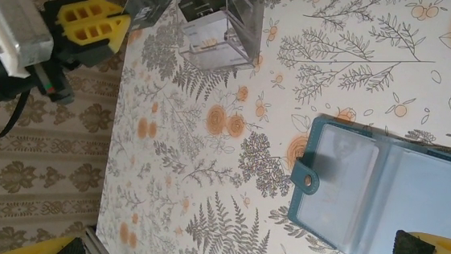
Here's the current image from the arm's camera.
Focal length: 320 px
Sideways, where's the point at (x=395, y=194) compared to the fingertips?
118 mm right
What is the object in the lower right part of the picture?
A blue-rimmed plastic container
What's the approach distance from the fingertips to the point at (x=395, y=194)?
119 mm
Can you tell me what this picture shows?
A pale tabletop with a grey and orange botanical print holds a clear plastic holder and a blue-edged container, with yellow and black gripper parts at the edges and a brown patterned surface on the left.
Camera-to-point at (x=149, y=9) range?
315 mm
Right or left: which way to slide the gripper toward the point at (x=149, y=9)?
left
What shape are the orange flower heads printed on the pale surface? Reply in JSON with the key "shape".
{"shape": "round"}
